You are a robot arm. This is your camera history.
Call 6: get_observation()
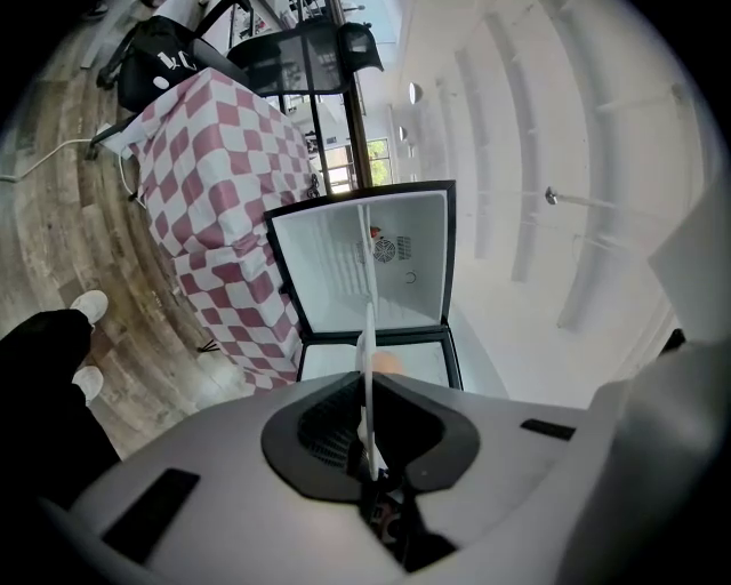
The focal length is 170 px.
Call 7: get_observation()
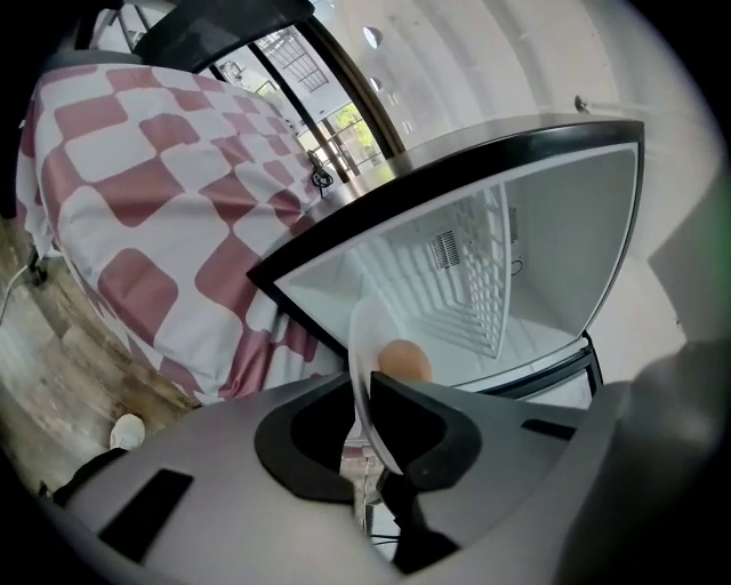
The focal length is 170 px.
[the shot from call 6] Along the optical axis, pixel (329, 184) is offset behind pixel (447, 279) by 396 millimetres.
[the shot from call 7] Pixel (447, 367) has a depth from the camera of 346 millimetres.
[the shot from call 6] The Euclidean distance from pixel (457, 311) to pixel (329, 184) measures 2868 millimetres.
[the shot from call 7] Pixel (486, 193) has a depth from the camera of 133 millimetres.
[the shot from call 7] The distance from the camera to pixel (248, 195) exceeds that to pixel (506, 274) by 41 millimetres.
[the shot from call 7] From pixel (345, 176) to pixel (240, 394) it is 671 millimetres.
